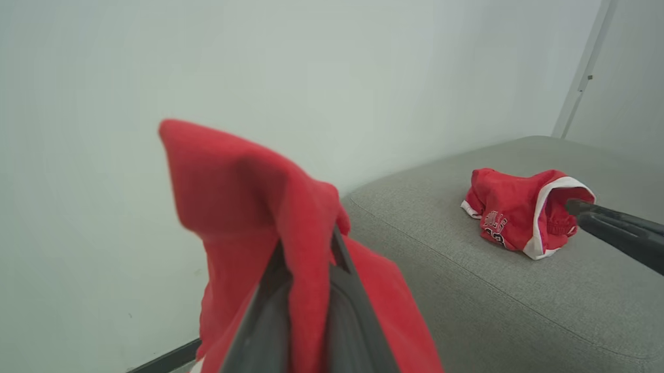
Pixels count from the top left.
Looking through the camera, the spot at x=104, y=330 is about 47.7 centimetres away.
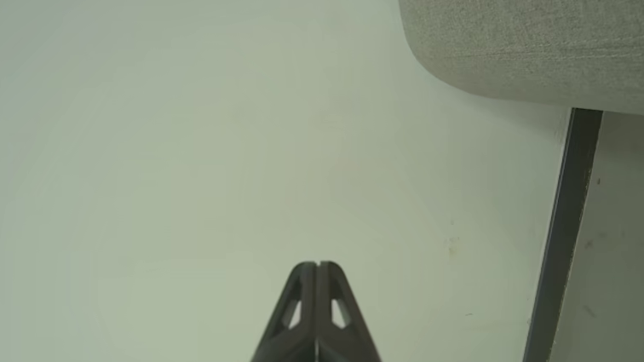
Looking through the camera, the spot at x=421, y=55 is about 44.6 centimetres away.
